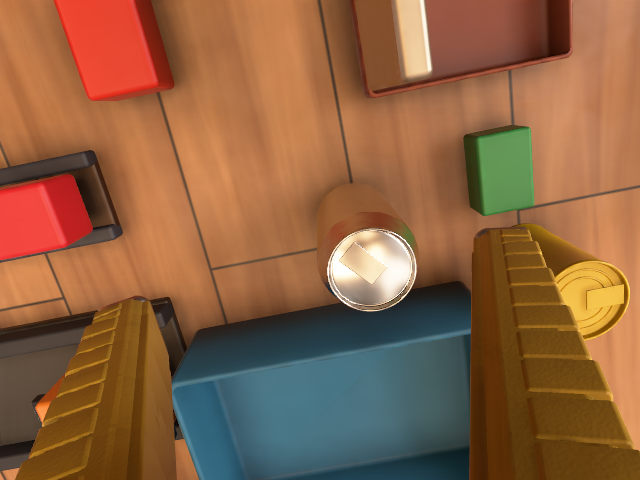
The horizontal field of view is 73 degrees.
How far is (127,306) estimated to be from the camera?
0.154m

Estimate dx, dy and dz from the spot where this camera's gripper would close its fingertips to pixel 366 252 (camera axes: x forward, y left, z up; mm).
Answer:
(69, -27, 15)

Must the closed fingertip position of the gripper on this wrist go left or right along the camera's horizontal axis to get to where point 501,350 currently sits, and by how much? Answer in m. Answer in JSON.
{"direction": "right", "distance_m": 0.039}

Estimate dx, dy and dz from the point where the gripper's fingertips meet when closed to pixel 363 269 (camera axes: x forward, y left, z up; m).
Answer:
(0.072, -0.026, 0.005)

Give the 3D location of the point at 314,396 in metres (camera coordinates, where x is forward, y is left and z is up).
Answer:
(0.398, 0.005, -0.145)

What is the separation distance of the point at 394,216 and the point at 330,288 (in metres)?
0.056

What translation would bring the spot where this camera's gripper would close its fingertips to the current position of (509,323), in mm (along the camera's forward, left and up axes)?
(-71, -44, 3)

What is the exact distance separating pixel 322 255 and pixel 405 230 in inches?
1.93

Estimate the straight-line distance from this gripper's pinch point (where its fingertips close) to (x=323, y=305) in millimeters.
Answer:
212

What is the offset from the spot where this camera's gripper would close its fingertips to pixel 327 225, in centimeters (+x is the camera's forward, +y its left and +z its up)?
(9.2, -0.6, 3.0)

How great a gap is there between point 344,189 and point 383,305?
102mm

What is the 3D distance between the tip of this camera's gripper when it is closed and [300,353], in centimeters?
15.3

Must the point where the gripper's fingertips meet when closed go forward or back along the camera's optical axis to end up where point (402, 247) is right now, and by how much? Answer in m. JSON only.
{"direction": "forward", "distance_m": 0.070}

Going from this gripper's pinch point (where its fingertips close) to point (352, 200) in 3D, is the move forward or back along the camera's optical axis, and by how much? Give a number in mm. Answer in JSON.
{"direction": "forward", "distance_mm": 108}

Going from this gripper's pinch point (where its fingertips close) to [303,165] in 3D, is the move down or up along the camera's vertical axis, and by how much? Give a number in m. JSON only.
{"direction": "up", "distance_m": 0.080}

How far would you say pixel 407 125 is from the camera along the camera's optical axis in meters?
0.331

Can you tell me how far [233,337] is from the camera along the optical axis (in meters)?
0.350

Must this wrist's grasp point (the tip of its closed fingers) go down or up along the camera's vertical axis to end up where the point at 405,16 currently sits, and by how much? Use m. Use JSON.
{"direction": "up", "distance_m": 0.097}

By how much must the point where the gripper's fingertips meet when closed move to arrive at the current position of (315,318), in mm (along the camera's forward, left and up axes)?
(186, 2, -43)

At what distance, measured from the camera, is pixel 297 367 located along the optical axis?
389 mm
